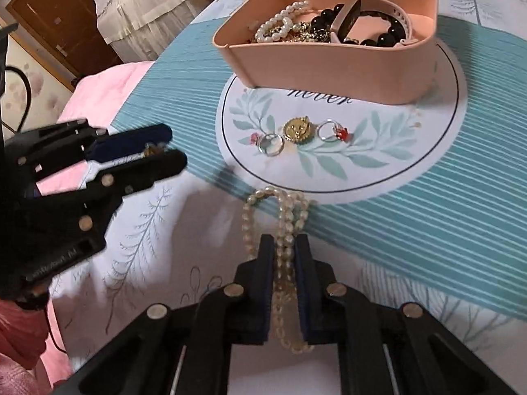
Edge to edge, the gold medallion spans 1.9 centimeters.
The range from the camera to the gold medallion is 16.2 centimeters.
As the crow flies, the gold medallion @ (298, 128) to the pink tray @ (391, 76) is 6.9 centimeters.
